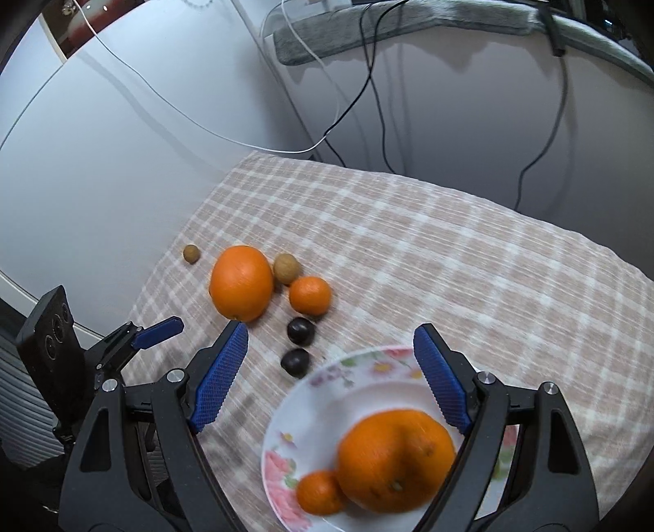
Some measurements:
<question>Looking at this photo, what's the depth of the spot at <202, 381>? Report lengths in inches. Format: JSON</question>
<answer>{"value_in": 2.7}</answer>
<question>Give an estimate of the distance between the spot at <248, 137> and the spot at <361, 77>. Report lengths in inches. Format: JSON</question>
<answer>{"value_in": 9.7}</answer>
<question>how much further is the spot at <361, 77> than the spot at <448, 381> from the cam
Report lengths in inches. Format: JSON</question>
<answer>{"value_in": 10.2}</answer>
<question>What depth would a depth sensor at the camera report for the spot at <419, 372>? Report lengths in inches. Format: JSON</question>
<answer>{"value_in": 5.9}</answer>
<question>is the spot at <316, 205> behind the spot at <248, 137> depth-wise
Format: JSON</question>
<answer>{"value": false}</answer>
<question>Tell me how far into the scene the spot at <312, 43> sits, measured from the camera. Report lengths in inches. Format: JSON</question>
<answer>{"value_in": 11.8}</answer>
